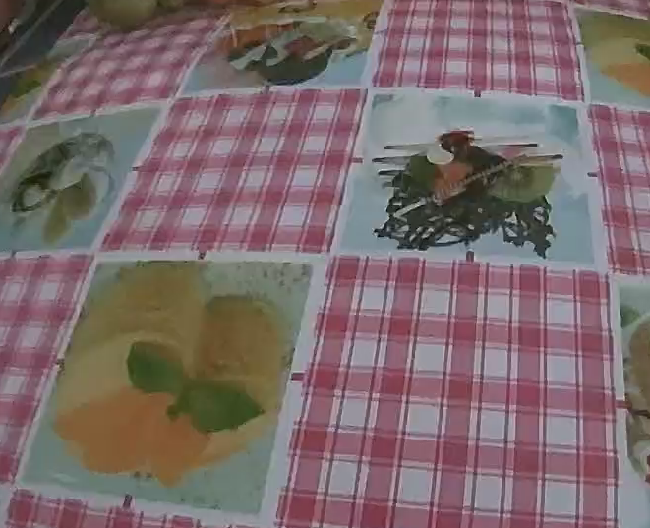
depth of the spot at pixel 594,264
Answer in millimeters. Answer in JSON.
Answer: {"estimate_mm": 245}
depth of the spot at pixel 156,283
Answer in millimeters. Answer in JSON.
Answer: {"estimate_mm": 277}
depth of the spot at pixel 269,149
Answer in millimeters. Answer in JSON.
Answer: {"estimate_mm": 322}
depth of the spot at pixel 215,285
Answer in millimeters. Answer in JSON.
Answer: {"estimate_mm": 270}
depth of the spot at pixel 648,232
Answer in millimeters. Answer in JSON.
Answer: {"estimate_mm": 252}
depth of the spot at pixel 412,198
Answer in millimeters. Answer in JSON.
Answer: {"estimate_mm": 284}
